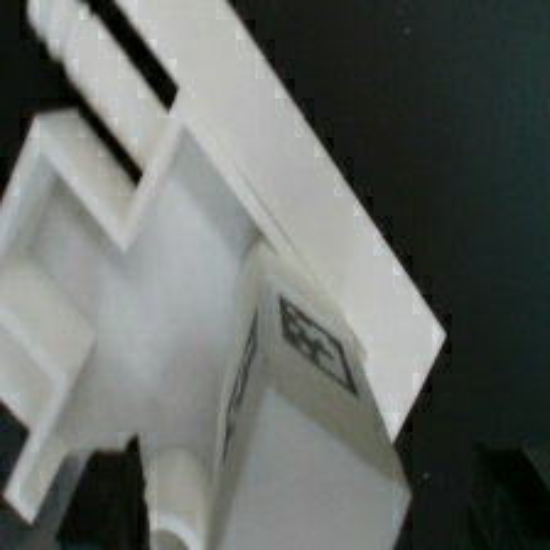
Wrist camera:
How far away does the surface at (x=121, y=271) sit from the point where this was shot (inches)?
6.0 in.

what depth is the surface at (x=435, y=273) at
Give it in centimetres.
Somewhere near 16.6 cm.

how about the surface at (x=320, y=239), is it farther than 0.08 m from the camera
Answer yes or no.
yes

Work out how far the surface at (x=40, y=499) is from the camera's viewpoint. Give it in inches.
Somewhere near 5.9 in.

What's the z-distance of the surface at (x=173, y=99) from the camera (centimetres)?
Roughly 14.7 cm.

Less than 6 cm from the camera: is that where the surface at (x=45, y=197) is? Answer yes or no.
no

